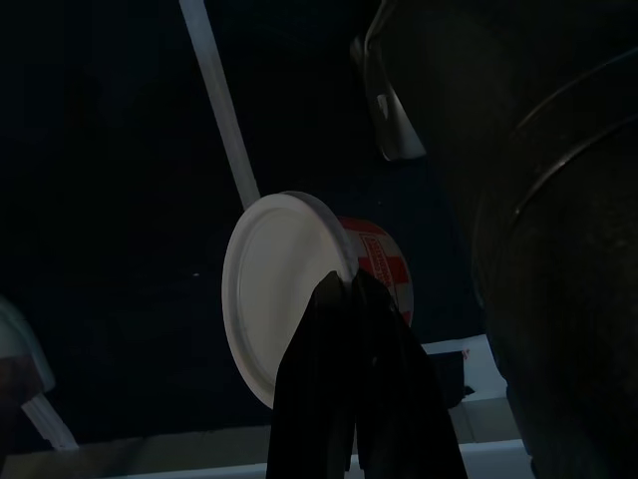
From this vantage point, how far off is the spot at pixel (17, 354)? Approx. 617 millimeters
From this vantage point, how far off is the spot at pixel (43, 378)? Approx. 651 millimeters
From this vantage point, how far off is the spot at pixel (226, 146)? Approx. 486 millimeters
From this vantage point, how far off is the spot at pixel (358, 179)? Approx. 482 millimeters
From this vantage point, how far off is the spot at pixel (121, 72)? Approx. 464 millimeters
